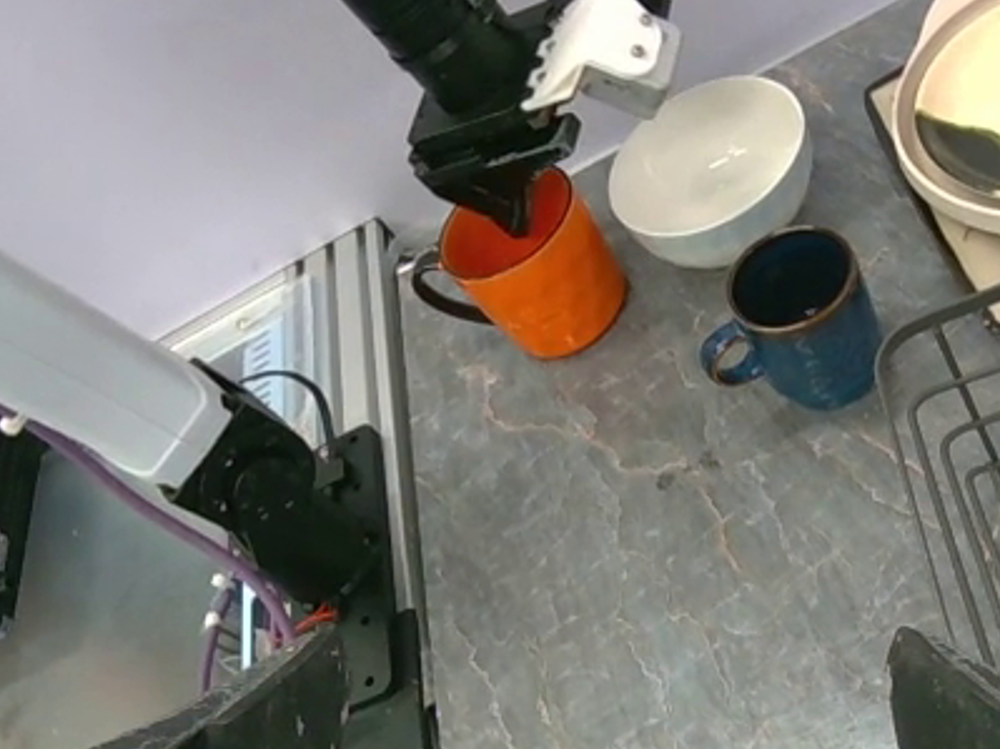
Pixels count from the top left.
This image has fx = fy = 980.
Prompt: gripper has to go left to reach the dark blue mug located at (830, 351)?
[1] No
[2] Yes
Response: 1

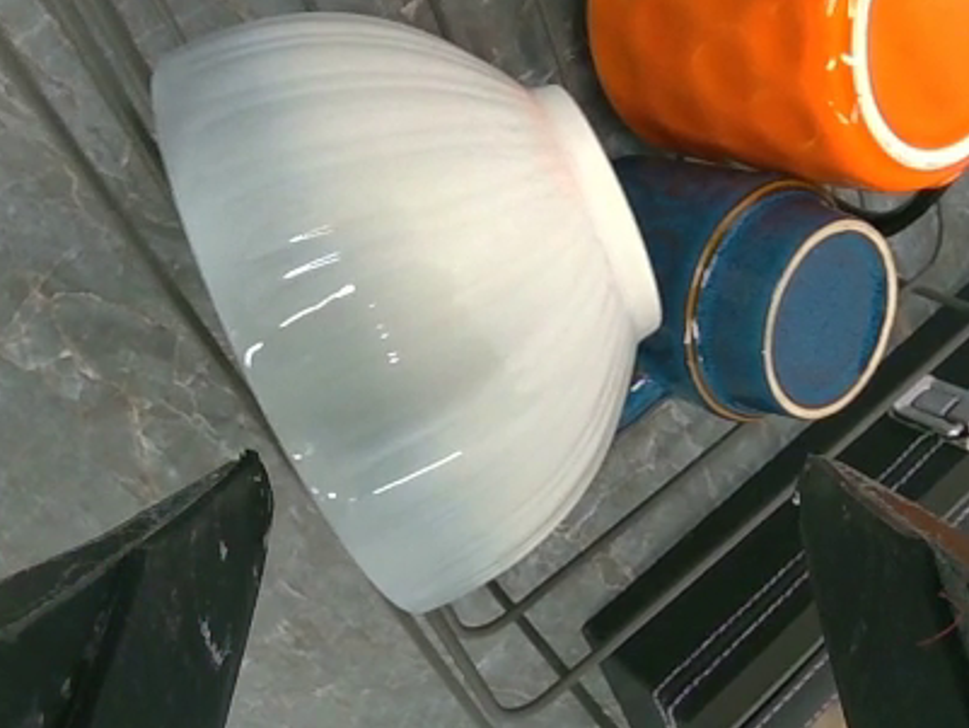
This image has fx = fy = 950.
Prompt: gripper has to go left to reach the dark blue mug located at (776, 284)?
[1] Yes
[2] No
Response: 2

